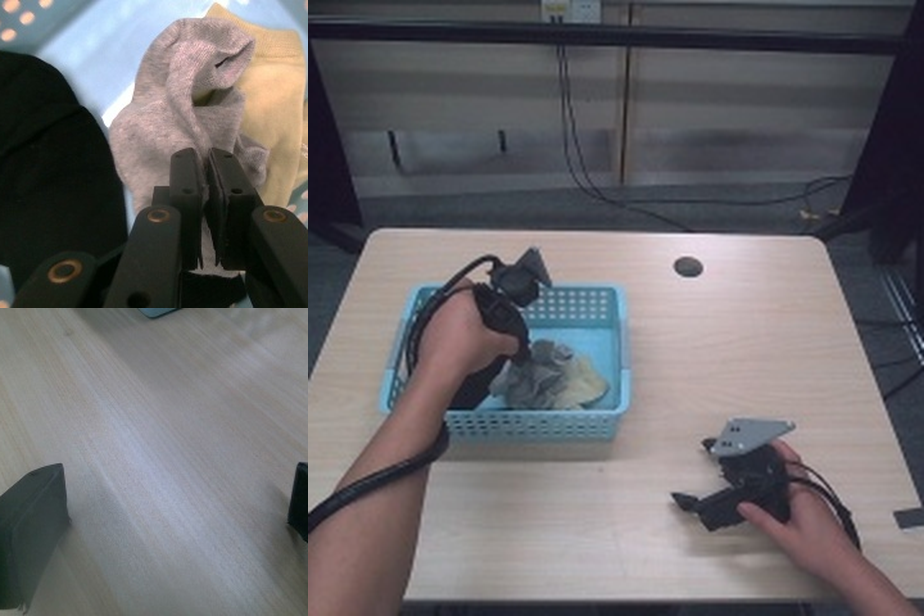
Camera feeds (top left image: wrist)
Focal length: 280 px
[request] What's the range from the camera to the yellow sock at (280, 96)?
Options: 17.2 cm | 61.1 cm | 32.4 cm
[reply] 17.2 cm
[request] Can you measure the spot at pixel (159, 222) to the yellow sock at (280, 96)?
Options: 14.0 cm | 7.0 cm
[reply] 14.0 cm
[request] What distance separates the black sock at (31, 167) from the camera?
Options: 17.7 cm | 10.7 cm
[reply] 17.7 cm
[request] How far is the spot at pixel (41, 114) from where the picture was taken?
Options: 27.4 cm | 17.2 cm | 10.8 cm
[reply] 17.2 cm
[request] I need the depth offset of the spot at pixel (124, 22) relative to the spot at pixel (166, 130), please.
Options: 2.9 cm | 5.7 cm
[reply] 5.7 cm
